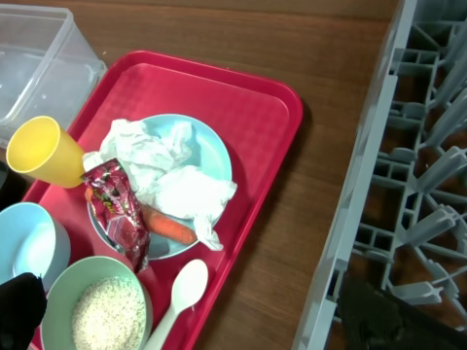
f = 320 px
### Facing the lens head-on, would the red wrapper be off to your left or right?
Right

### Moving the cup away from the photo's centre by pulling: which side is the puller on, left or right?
Left

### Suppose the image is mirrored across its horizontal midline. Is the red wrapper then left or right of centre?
Left

